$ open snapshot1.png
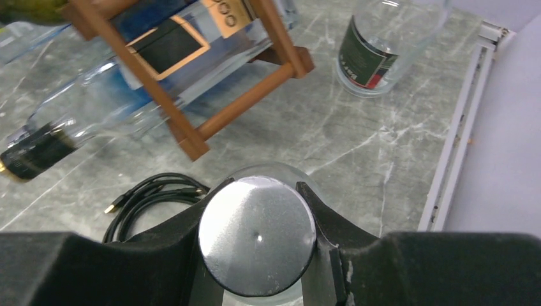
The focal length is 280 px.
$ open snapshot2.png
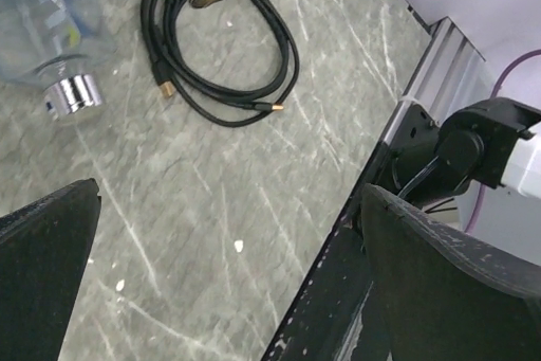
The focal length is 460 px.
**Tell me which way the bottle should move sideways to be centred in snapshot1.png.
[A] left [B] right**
A

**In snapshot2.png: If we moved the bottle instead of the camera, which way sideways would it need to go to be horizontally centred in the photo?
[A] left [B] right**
B

